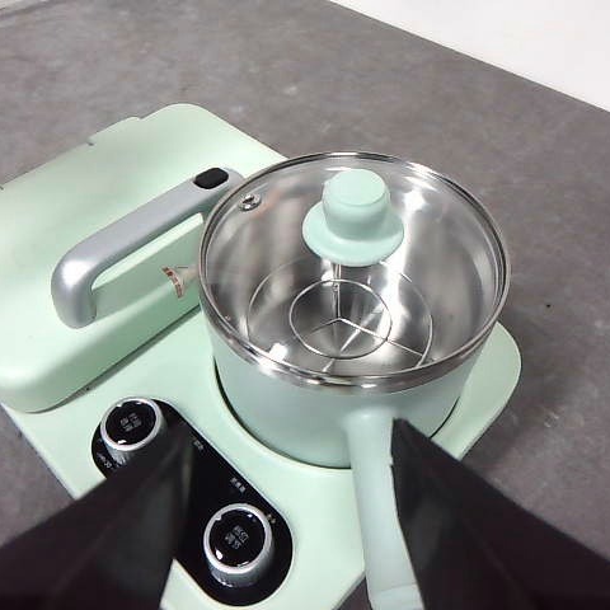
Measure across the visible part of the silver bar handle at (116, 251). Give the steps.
Real size: about 11.7 cm
Endpoints: (55, 309), (198, 174)
Size in the image = sqrt((198 - 55)^2 + (309 - 174)^2) = 197 px
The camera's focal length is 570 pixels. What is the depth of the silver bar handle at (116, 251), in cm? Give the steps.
Distance = focal length * real size / size in the image = 570 * 11.7 / 197 = 33.9 cm
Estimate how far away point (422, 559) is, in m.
0.101
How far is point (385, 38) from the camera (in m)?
0.723
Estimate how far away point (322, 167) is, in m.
0.335
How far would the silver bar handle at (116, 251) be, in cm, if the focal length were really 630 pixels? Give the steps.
Distance = focal length * real size / size in the image = 630 * 11.7 / 197 = 37.4 cm
